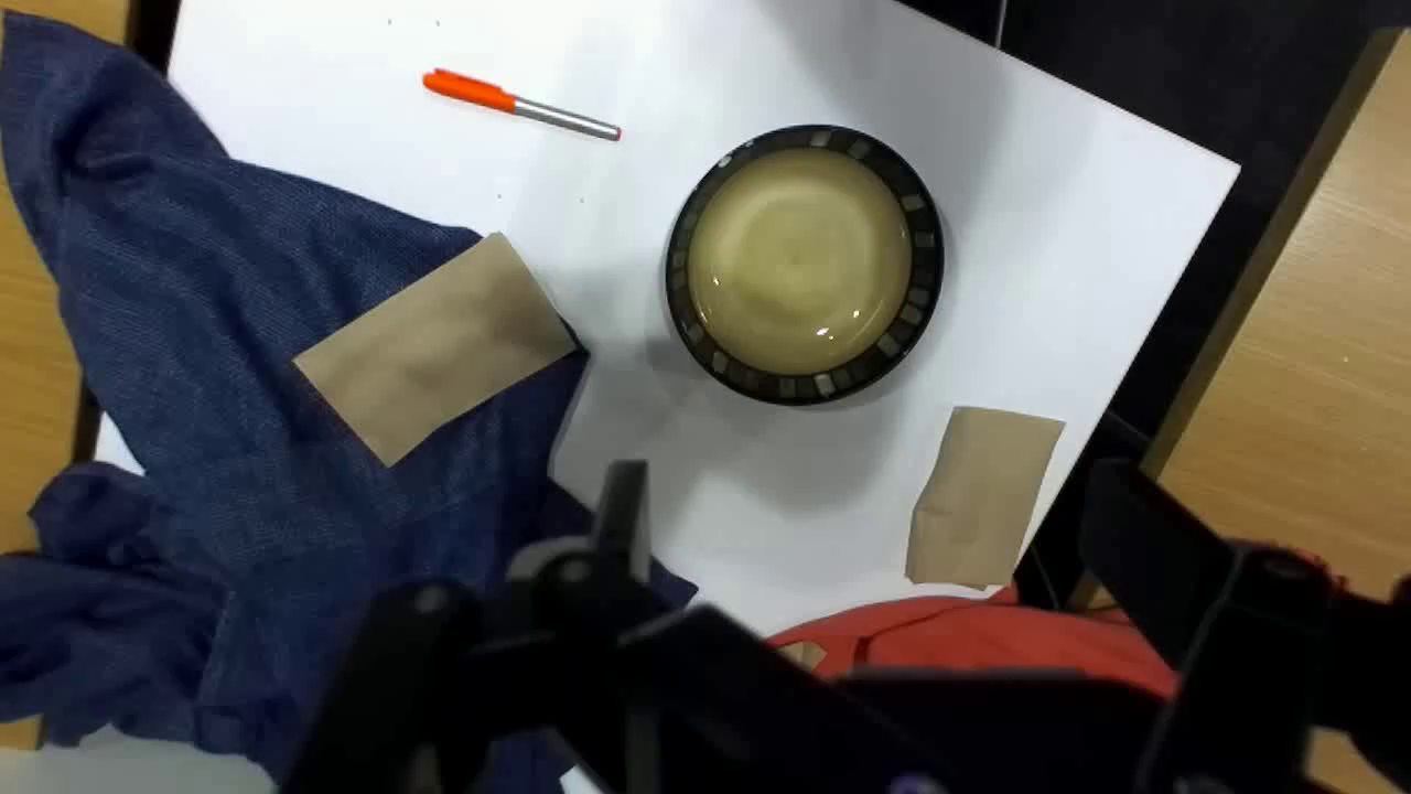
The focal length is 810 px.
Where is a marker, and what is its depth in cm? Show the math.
Pixel: (458, 86)
Endpoints: (423, 76), (620, 135)
Size in pixels = √((620 - 423)² + (135 - 76)²) = 206 px
Real size ≈ 13.9 cm
Distance from the camera = focal length × real size / size in pixels = 810 × 13.9 / 206 = 54.7 cm
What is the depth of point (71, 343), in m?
0.592
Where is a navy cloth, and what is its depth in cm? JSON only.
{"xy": [183, 604], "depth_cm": 63.3}
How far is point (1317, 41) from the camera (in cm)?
144.3
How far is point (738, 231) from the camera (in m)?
0.605
